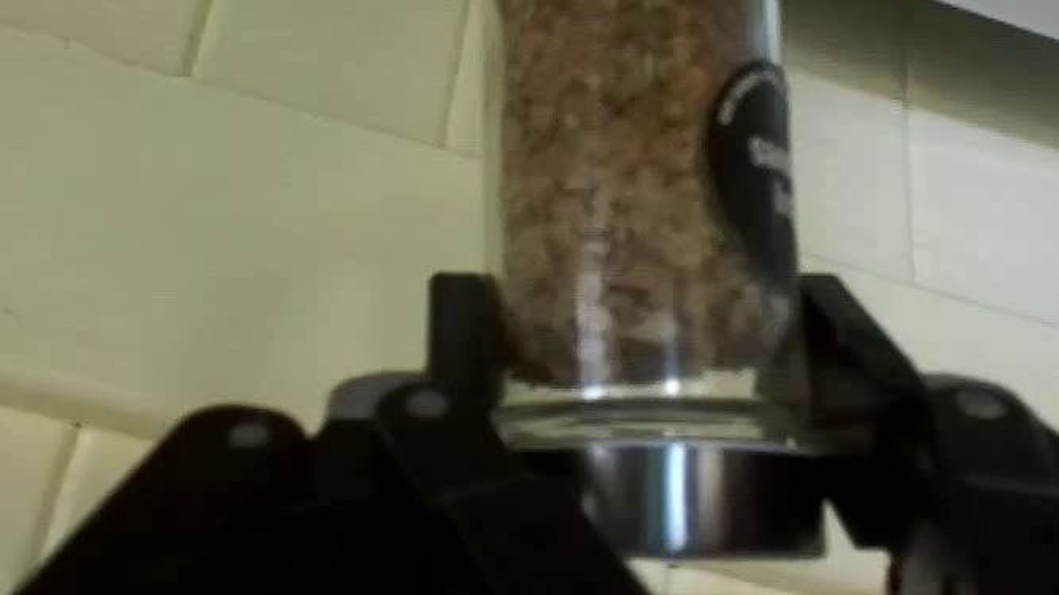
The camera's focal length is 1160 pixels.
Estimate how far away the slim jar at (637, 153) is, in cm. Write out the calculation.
Real size ≈ 4.0 cm
Edge pixels: (487, 157), (788, 151)
Apparent size = sqrt((788 - 487)^2 + (157 - 151)^2) = 301 px
Distance = focal length * real size / apparent size = 1160 * 4.0 / 301 = 15.4 cm
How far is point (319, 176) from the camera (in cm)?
32.8
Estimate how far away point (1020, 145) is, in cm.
42.5
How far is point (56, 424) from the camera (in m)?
0.297
